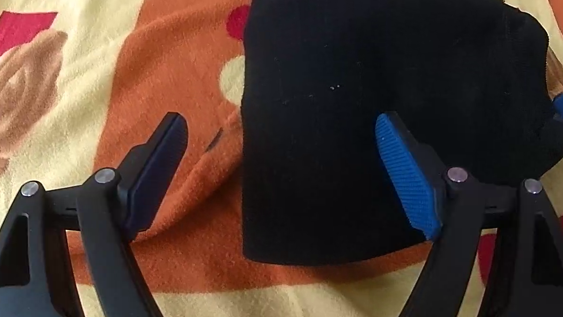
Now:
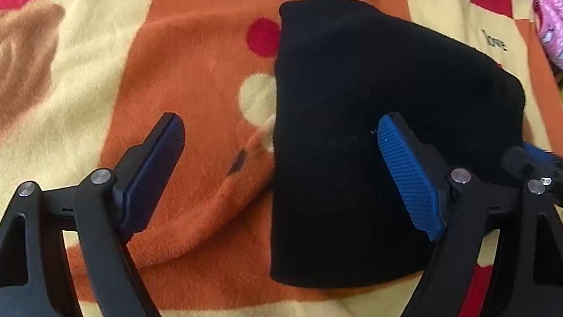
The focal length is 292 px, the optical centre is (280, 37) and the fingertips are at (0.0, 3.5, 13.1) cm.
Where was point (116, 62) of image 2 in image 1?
[108, 67]
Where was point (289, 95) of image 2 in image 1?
[252, 65]
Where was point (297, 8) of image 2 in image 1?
out of view
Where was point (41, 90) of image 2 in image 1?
[49, 102]
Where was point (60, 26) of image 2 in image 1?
[63, 48]
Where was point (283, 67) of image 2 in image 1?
[248, 39]
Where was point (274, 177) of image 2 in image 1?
[242, 148]
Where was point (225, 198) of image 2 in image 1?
[199, 174]
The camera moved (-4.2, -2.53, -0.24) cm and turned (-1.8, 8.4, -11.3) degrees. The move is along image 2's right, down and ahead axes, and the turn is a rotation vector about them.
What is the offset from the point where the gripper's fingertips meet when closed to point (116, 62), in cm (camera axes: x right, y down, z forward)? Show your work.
Same point in image 1: (108, 67)
Lens distortion: too large to triangulate
Estimated depth ≈ 15.7 cm
Right of the camera ≈ -10.0 cm
Down from the camera ≈ 1.5 cm
From the fingertips = (right, down, depth) - fingertips = (-10.0, 1.5, 15.7) - (0.0, 3.5, 13.1) = (-10.0, -2.0, 2.6) cm
Is that point where the fingertips would close? no
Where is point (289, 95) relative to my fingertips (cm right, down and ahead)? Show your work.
Same point in image 1: (252, 65)
Lens distortion: small
With the camera's turn undone = (252, 65) rotated by (1.8, -8.4, 11.3) degrees = (204, 46)
Shift in x = 204 - 289 = -85 px
Pixels from centre = 204 - 280 = -76 px
Depth = (focal length · move right - pixels from centre · move ahead) / shift = (292 · (-4.2) - (-76) · (-0.24)) / (-85) = (-1226.4 - 18.24) / (-85) = -1244.64 / (-85) = 14.6 cm
Right of the camera = (x - centre x) · depth / focal length = (289 - 280) · 14.6 / 292 = 0.5 cm
Down from the camera = (y - centre y) · depth / focal length = (95 - 37) · 14.6 / 292 = 2.9 cm
From the fingertips = (right, down, depth) - fingertips = (0.5, 2.9, 14.6) - (0.0, 3.5, 13.1) = (0.5, -0.6, 1.5) cm
Is that point where the fingertips would close? no
